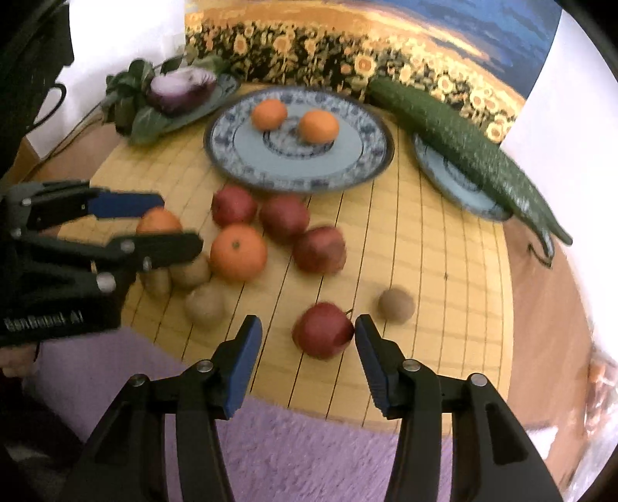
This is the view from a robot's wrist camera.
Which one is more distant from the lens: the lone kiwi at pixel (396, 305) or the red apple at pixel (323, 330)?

the lone kiwi

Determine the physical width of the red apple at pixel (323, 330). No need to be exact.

3 cm

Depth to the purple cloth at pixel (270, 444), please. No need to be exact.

10 cm

